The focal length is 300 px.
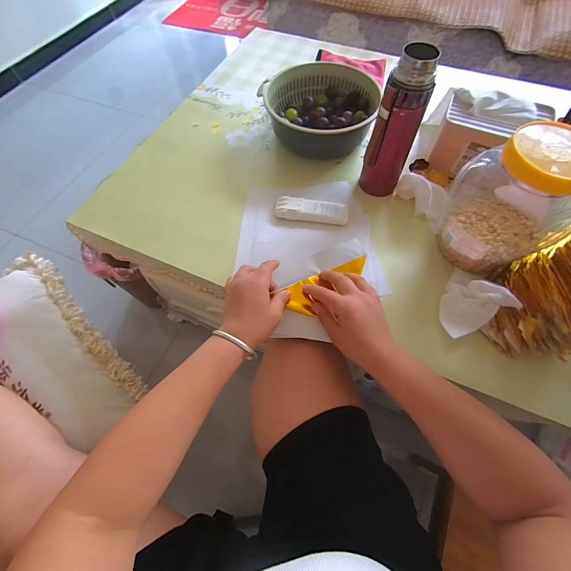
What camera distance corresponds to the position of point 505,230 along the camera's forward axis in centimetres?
44.4

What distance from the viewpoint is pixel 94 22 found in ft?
6.637

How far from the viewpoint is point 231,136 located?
24.89 inches

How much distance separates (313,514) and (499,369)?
1.106 feet

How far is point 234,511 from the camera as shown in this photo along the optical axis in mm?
1042

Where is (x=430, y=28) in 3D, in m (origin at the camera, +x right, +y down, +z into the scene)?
(0.489, -0.865, 1.001)

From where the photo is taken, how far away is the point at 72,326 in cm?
59.6

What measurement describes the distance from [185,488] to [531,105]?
1.304 m

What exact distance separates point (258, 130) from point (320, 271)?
0.370 metres

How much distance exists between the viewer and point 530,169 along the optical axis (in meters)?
0.325

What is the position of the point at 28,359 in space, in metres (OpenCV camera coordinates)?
(-0.468, 0.135, 0.541)

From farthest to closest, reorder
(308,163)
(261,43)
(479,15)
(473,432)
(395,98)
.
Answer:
(479,15)
(261,43)
(308,163)
(395,98)
(473,432)

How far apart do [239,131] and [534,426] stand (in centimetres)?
89.7

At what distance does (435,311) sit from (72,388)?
2.078 ft

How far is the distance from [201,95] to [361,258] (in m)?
0.566

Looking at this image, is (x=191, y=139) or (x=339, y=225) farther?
(x=191, y=139)

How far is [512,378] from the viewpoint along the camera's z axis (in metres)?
0.402

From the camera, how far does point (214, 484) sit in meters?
1.041

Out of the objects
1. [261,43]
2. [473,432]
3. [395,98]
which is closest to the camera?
[473,432]

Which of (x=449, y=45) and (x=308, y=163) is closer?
(x=308, y=163)

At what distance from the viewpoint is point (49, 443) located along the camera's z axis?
1.486 ft

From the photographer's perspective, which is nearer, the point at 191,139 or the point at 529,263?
the point at 529,263

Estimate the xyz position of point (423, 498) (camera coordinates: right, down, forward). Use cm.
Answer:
(34.6, 53.4, 74.6)
